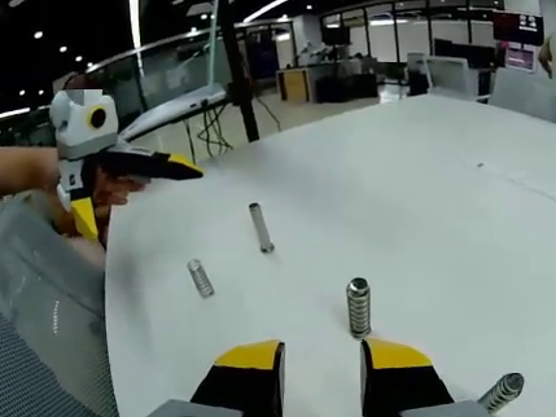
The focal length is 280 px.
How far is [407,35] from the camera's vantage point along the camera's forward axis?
453.6 centimetres

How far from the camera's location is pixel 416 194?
341 millimetres

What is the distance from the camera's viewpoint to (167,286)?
0.939ft

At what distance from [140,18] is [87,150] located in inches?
242.47

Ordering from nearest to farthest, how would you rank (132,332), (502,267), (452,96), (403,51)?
(502,267), (132,332), (452,96), (403,51)

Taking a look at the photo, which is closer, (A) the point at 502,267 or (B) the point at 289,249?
(A) the point at 502,267

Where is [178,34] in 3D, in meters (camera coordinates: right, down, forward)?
(-2.230, -3.684, 4.707)

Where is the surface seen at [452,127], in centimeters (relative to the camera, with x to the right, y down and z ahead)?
(43.6, -21.5, 57.4)

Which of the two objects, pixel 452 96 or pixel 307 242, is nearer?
pixel 307 242

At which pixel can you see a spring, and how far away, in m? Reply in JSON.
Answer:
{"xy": [502, 391], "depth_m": 0.078}

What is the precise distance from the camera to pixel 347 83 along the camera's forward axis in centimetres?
473.9

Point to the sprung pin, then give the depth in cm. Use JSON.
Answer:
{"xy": [359, 307], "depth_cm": 17.2}

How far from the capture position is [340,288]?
237 mm

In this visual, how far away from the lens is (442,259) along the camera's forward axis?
0.758 ft

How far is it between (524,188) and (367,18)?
6.345 meters

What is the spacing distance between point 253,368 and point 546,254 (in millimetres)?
313

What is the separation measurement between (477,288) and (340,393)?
15.2 cm

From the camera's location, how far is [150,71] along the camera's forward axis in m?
4.810

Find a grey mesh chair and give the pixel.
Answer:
(17, 345)

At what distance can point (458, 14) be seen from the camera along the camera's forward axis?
363.8 centimetres
